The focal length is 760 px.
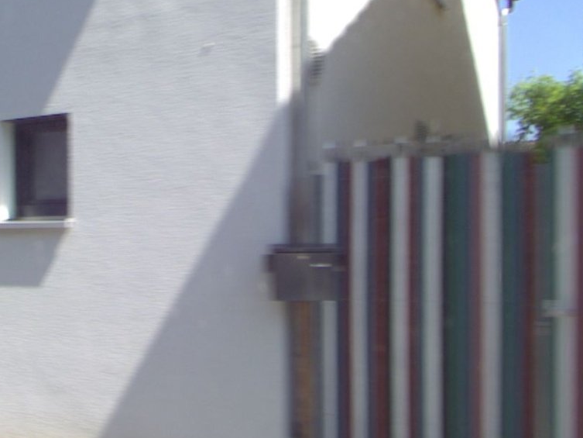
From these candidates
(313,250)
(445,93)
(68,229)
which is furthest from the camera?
(445,93)

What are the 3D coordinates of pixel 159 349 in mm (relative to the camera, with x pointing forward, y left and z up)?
(4821, 846, -808)

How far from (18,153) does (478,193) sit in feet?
10.7

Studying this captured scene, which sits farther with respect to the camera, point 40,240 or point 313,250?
point 40,240

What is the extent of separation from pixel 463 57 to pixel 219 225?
21.2 feet

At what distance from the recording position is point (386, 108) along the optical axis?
6.74 metres

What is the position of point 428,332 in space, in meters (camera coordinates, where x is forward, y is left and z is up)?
(4.52, -0.76, -0.62)

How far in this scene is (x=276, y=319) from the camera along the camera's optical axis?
455 cm

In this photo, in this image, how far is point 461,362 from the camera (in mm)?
4432

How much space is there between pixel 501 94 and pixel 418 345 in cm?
990

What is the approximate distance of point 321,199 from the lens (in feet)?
15.6

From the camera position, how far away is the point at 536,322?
4357mm

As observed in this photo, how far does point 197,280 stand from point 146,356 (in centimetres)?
61

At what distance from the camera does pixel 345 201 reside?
15.5 ft

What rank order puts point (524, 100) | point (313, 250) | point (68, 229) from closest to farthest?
point (313, 250)
point (68, 229)
point (524, 100)

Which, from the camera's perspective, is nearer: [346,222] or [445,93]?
[346,222]

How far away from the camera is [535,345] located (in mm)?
4315

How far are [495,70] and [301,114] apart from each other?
354 inches

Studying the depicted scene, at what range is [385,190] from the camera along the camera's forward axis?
463 centimetres

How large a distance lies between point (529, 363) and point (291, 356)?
1.28 m

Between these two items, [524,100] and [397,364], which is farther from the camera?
[524,100]

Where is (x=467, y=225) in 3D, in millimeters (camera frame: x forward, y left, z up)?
(4501, -951, -41)

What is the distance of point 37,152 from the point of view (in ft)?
18.7
